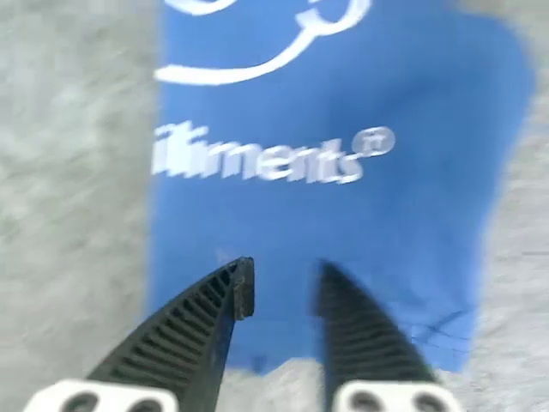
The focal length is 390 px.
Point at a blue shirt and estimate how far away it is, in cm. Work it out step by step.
Position in the image: (343, 215)
Edge pixels: (152, 181), (496, 191)
Size in pixels = sqrt((496 - 152)^2 + (191 - 181)^2) = 344 px
True size: about 16.0 cm
Distance from the camera = focal length * true size / size in pixels = 390 * 16.0 / 344 = 18.1 cm
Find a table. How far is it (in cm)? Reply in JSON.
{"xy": [69, 172], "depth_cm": 17.2}
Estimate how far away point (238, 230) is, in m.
0.19
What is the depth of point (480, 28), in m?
0.17
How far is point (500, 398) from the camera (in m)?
0.24
